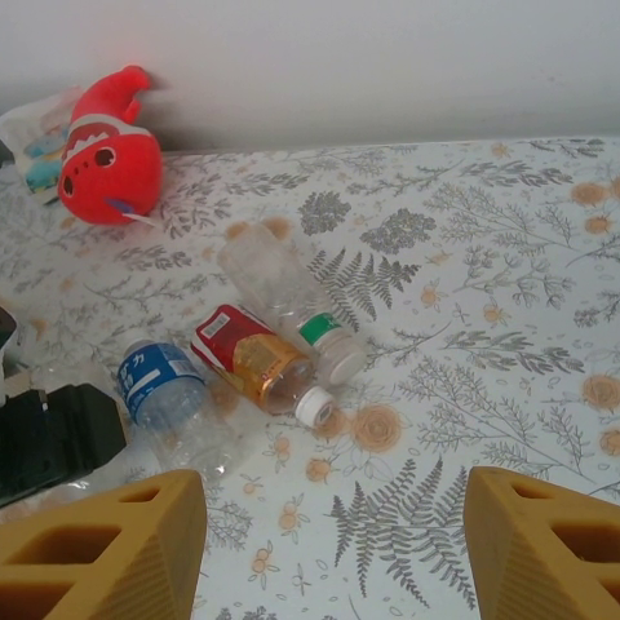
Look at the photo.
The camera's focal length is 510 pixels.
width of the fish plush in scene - 10.3 cm
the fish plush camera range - 55.1 cm
